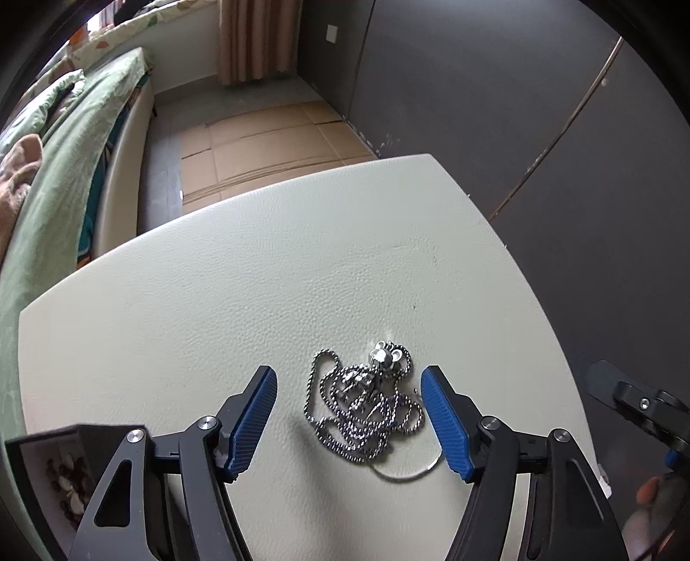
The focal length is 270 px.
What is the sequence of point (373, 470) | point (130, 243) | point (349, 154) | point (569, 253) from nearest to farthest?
point (373, 470) → point (130, 243) → point (569, 253) → point (349, 154)

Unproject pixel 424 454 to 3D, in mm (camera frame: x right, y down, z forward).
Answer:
(43, 86, 125)

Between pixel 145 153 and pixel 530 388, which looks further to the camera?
pixel 145 153

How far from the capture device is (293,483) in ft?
0.365

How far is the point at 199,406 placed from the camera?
0.118m

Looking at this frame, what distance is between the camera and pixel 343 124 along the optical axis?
0.935 meters

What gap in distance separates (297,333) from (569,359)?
62.0 centimetres

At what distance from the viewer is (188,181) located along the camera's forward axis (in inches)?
28.32

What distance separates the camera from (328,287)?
155 mm

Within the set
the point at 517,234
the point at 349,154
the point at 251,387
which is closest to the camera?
the point at 251,387

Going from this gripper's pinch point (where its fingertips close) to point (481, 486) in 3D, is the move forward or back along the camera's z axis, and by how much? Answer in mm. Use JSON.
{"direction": "back", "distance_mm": 82}

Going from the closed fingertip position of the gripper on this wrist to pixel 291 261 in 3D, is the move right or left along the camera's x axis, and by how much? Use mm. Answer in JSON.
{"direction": "left", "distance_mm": 34}

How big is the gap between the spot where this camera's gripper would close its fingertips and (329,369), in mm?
12

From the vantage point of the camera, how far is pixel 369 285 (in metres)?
0.159

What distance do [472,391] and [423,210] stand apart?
13.3 centimetres

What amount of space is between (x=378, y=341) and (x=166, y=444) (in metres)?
0.117

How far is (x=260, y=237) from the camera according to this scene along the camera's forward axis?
0.530 ft

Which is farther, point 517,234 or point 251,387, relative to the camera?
point 517,234

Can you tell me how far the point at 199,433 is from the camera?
0.066 meters

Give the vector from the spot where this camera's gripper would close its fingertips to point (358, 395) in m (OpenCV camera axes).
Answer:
(0.006, 0.015, 0.003)

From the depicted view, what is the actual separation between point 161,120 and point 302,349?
1461 mm

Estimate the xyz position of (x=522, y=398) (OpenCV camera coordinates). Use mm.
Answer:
(119, 67, 143)

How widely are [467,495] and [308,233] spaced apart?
0.196 meters

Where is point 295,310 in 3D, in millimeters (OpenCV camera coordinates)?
(-29, 6, 147)

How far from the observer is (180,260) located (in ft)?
0.483

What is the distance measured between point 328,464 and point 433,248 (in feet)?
0.495
